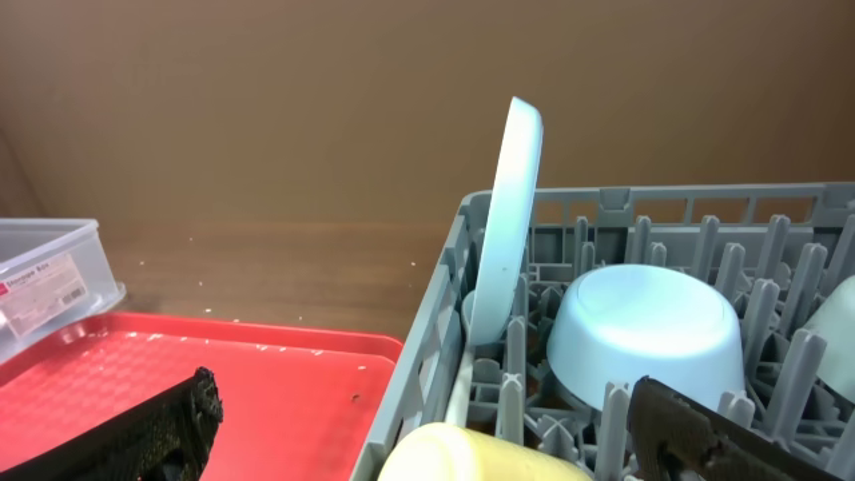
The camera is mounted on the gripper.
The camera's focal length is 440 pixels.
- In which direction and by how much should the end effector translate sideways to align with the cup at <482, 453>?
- 2.2 cm right
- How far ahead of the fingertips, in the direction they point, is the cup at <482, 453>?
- 4.1 cm
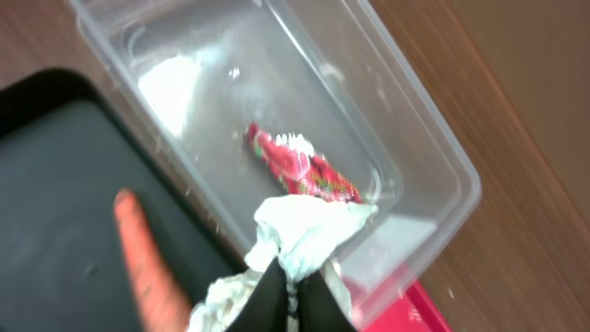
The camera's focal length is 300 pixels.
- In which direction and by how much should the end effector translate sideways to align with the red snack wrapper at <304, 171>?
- 0.8 cm right
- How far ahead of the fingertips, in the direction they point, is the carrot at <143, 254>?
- 11.6 cm
